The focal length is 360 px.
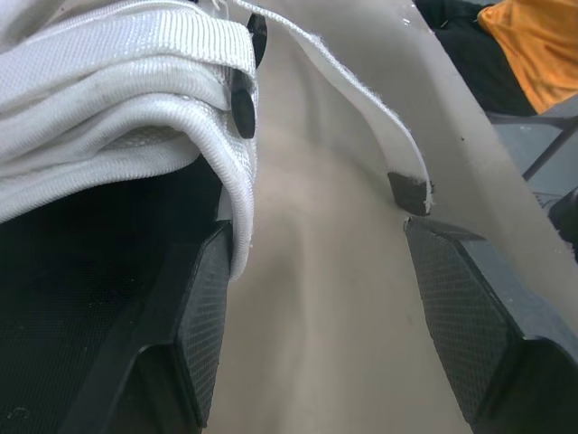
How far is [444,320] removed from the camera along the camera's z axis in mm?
77

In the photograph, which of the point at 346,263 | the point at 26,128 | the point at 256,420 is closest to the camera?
the point at 26,128

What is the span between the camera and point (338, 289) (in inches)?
5.20

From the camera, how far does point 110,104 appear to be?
0.071 meters

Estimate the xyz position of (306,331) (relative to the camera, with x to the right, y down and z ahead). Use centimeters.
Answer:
(0.5, 4.0, 12.0)

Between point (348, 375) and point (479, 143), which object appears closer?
point (348, 375)

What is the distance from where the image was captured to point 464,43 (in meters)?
0.905

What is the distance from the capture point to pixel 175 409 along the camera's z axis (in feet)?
0.202

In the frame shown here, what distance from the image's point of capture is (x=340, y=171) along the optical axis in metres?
0.168

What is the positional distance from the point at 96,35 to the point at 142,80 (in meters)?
0.016

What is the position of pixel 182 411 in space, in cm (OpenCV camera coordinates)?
(-2.0, 3.6, 6.3)

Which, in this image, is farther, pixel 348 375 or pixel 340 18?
pixel 340 18

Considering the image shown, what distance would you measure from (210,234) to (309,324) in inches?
2.31

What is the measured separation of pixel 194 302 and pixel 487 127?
21.9cm

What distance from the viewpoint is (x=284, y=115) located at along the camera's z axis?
18.3 centimetres

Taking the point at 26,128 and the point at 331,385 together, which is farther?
the point at 331,385

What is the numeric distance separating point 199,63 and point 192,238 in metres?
0.038

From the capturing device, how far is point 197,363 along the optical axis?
6.4 cm

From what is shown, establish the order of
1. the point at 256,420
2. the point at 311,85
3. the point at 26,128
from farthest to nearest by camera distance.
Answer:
the point at 311,85 → the point at 256,420 → the point at 26,128

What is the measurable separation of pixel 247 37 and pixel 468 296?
78 millimetres

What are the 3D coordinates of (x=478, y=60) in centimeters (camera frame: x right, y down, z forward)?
(47.9, -39.5, 90.2)

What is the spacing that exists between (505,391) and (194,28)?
95 millimetres

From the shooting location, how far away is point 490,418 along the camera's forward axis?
6.4cm
